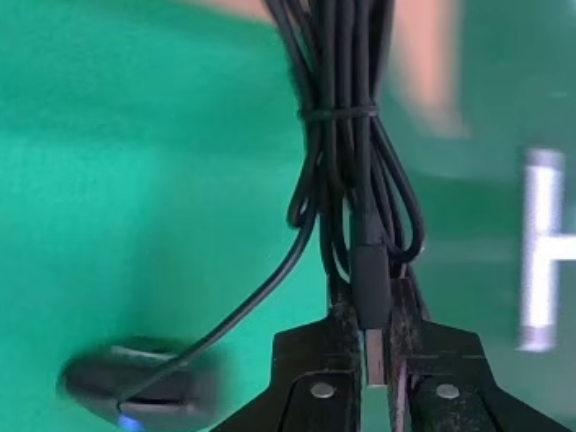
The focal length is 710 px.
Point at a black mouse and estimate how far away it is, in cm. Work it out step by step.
Location: (172, 409)
Endpoints: (61, 386), (219, 386)
Size in the image = 219 − 61 = 158 px
True size ≈ 6.8 cm
Depth = focal length × true size / size in the image = 710 × 6.8 / 158 = 30.6 cm
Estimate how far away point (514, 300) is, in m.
0.51
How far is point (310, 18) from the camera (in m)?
0.15
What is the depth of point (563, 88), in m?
0.54
